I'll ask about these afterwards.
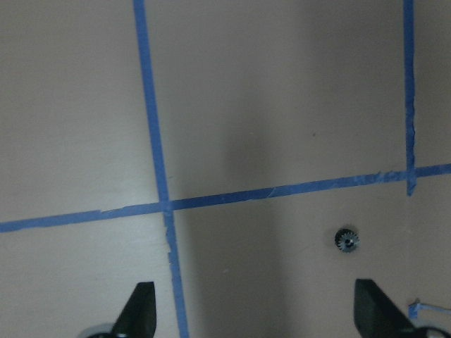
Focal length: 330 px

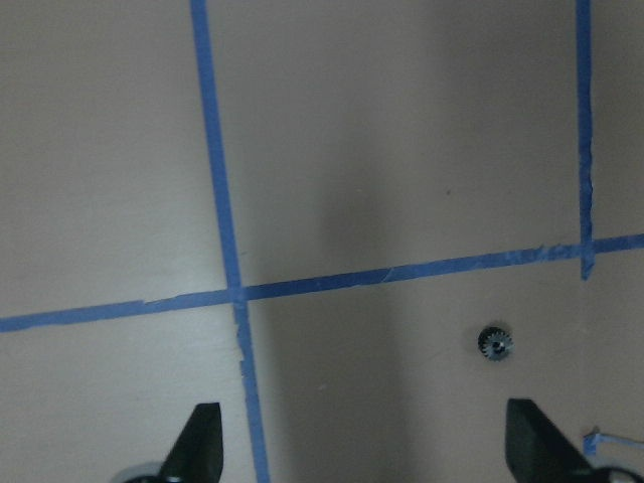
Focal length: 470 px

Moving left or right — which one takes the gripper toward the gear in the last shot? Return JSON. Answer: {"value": "right"}
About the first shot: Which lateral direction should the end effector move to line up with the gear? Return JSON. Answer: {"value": "right"}
